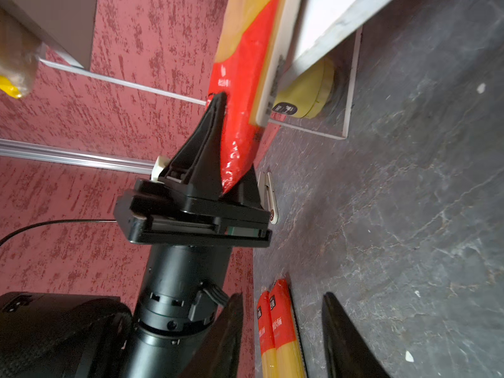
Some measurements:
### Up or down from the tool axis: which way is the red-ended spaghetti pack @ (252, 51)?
up

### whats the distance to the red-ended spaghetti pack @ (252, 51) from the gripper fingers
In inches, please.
5.2 inches

